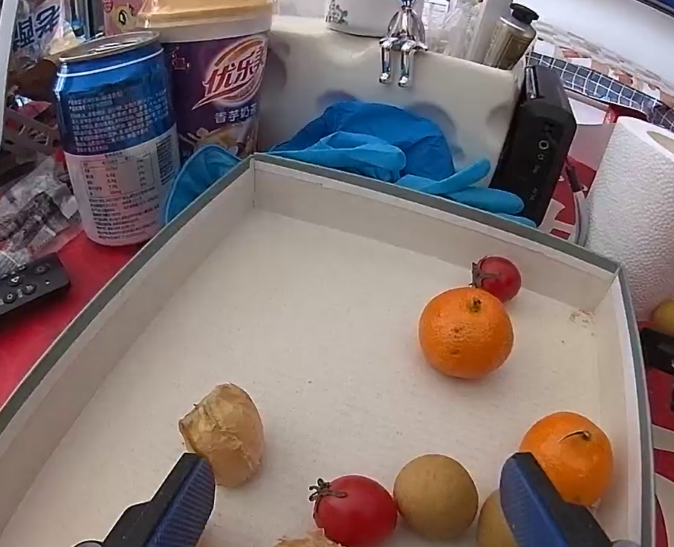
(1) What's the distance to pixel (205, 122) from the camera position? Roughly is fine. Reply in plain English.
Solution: 25 cm, roughly.
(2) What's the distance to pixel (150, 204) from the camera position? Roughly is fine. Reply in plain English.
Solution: 23 cm, roughly.
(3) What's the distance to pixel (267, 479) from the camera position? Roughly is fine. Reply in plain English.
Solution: 14 cm, roughly.
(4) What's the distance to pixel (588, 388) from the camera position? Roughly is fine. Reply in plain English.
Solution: 18 cm, roughly.
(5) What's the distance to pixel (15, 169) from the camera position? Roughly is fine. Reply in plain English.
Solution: 26 cm, roughly.
